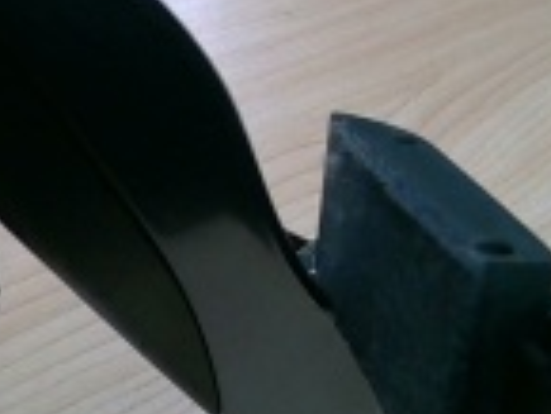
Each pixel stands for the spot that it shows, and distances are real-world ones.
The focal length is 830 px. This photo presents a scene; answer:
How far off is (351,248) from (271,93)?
0.995 feet

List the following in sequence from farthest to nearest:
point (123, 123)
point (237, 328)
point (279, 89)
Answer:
1. point (279, 89)
2. point (237, 328)
3. point (123, 123)

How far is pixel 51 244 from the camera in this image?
0.262 feet

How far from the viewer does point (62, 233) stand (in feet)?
0.257

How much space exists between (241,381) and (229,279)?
0.057 feet

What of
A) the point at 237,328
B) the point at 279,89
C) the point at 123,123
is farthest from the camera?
the point at 279,89

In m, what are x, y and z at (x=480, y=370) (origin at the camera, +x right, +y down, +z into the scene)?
(0.017, 0.014, 0.079)

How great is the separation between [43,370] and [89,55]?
225 millimetres

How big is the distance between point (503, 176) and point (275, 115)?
0.097m

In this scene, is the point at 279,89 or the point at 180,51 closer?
the point at 180,51

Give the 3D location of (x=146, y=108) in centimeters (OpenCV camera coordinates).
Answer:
(-1.1, -0.9, 7.3)

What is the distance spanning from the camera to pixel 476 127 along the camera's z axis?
397mm

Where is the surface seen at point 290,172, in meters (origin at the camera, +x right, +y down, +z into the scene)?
(0.005, -0.015, 0.360)

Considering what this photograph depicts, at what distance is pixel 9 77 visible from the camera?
66 millimetres

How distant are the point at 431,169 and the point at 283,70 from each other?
0.321m

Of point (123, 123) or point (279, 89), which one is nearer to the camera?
point (123, 123)

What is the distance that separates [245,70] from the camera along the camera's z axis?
40.6cm

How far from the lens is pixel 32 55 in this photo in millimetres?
66

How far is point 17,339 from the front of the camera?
0.916 feet

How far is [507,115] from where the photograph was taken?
1.331 feet

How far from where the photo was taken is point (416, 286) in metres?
0.085

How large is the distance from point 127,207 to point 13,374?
0.215 m
